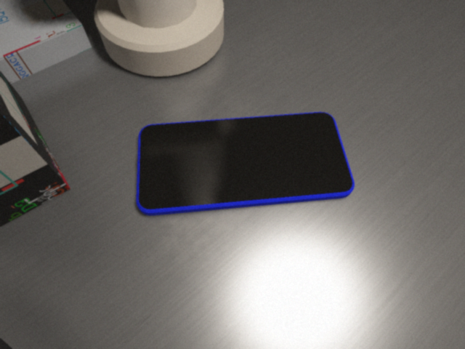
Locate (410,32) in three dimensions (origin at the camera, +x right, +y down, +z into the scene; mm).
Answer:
(181, -144, 342)

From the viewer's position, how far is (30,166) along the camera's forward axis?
212 millimetres

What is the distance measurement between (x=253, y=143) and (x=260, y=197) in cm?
4.6

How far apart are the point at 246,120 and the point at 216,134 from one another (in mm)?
28

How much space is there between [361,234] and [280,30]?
21.8 centimetres

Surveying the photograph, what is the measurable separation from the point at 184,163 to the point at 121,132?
6.5 cm

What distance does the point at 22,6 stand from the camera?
12.30 inches

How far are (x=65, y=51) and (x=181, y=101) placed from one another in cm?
12.1

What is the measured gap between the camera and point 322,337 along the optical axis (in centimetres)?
20.8

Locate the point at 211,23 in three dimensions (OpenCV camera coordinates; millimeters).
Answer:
(-19, -130, 292)

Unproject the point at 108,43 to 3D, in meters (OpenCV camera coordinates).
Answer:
(-0.107, -0.113, 0.291)

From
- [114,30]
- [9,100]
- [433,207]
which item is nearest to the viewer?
[9,100]

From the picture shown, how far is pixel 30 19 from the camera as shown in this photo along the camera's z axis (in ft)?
0.998

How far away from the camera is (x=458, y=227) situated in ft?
0.799

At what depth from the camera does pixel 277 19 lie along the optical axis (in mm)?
348

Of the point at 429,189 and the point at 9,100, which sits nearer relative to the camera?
the point at 9,100

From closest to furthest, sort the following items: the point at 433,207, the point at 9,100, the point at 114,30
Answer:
the point at 9,100
the point at 433,207
the point at 114,30

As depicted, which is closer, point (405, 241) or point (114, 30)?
point (405, 241)

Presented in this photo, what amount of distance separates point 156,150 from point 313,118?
0.425 feet

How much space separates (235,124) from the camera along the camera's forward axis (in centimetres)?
27.4

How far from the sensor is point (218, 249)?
23.3 cm

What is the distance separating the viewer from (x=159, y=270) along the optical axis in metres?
0.225
